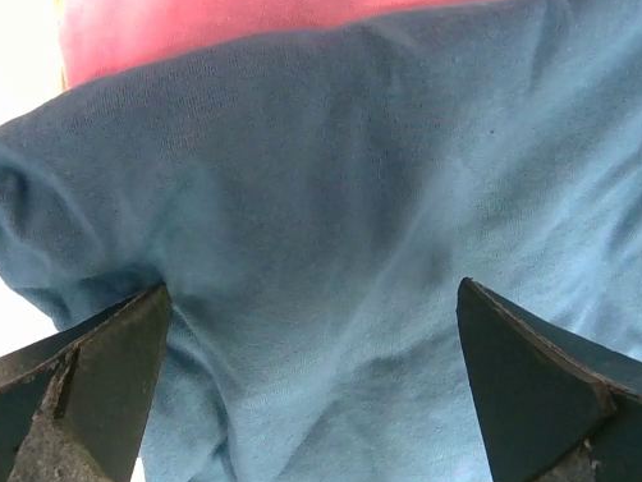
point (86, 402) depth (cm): 9.6
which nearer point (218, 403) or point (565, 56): point (565, 56)
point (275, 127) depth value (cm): 11.1
